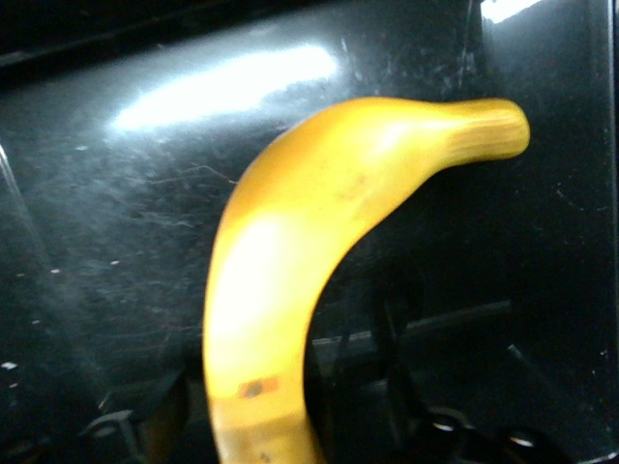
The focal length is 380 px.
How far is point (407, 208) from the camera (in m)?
0.14
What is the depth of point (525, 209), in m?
0.14
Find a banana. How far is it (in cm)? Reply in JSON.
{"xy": [290, 290], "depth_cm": 10.6}
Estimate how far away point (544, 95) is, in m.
0.13
